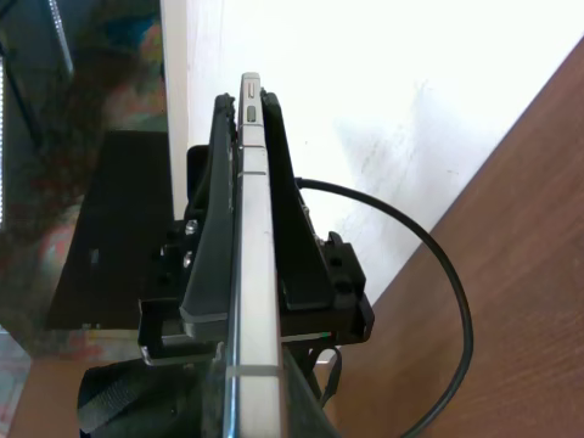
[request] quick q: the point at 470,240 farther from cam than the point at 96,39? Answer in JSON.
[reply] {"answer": false}
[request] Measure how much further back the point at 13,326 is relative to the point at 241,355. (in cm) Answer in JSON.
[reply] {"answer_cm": 181.3}
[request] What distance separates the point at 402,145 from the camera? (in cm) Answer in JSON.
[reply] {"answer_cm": 47.8}
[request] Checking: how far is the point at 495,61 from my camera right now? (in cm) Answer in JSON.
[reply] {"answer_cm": 39.9}
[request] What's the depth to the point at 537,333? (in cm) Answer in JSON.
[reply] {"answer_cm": 41.2}
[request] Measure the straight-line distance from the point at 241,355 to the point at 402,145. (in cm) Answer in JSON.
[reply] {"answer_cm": 44.6}
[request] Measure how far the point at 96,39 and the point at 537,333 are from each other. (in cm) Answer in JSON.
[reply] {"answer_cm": 271.9}
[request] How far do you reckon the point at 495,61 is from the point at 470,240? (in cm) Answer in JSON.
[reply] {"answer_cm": 22.2}
